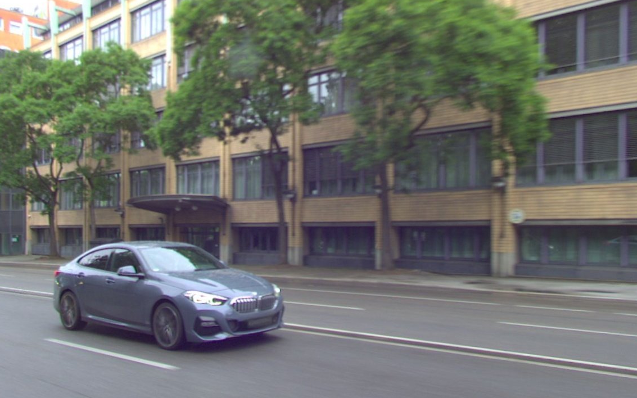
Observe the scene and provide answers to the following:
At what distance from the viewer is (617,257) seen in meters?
22.7

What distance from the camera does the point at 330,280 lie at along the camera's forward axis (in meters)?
20.3

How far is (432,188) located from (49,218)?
37.6m

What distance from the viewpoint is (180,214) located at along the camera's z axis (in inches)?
1512

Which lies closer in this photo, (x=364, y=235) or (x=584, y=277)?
(x=584, y=277)

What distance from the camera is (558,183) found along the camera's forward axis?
23.4m

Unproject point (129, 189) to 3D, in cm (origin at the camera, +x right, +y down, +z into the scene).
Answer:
(-1471, -70, 4287)

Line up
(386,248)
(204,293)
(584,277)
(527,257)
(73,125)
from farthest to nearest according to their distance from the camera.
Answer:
1. (73,125)
2. (386,248)
3. (527,257)
4. (584,277)
5. (204,293)

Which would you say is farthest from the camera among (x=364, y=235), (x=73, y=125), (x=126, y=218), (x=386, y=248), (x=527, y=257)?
(x=126, y=218)

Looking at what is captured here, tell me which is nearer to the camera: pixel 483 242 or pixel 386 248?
pixel 483 242

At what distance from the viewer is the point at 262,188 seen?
3393 centimetres

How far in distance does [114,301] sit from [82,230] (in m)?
41.9

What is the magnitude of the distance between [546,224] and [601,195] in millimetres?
2277

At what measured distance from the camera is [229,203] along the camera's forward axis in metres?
35.3

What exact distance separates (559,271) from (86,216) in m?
37.3

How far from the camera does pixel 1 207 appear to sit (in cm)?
5468

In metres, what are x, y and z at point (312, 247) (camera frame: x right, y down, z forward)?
(-0.40, 2.74, 32.19)

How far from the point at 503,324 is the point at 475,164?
1682 centimetres

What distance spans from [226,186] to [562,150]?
19.6 m

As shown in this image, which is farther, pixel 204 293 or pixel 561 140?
pixel 561 140

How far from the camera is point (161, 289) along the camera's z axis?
7870mm

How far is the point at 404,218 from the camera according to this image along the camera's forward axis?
1080 inches

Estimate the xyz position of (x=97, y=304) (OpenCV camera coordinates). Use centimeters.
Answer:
(-337, 156, 828)
